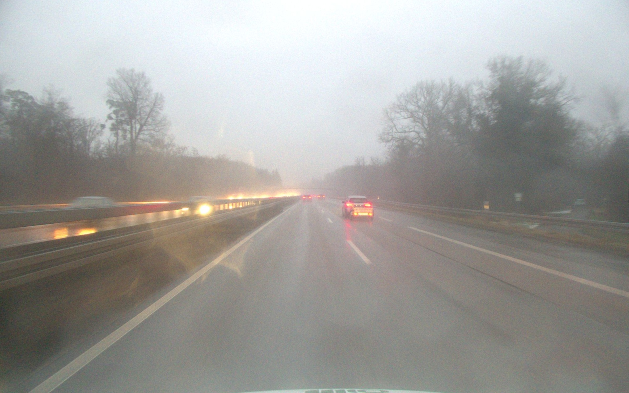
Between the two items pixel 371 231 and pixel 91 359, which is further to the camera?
pixel 371 231

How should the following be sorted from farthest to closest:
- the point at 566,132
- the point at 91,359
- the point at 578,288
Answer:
the point at 566,132
the point at 578,288
the point at 91,359

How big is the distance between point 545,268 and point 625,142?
80.1 ft

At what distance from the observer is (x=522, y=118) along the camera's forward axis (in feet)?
195

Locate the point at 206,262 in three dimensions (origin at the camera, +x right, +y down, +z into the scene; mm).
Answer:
(-2511, 1458, 11750)

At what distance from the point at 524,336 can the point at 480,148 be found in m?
57.2

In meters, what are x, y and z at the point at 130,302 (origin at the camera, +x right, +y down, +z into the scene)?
(-2.54, 1.40, 7.12)

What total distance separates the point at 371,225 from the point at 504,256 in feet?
58.1

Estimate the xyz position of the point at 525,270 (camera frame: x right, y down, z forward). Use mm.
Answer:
(4449, 1583, 11426)

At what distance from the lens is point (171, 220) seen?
579 inches

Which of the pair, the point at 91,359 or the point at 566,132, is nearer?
the point at 91,359

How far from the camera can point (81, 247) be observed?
7856 millimetres

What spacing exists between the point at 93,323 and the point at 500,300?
223 inches

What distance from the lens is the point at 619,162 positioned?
32.5m

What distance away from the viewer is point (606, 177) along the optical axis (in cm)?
3345

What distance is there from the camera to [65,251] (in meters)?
8.06

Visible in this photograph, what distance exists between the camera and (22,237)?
6586 mm

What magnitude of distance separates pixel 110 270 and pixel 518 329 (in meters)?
6.61

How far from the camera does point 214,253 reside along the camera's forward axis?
13572mm

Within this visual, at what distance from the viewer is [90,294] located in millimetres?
6476

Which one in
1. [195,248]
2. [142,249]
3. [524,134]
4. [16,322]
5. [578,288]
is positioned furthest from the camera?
[524,134]

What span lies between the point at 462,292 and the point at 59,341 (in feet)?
19.5

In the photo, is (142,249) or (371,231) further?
(371,231)
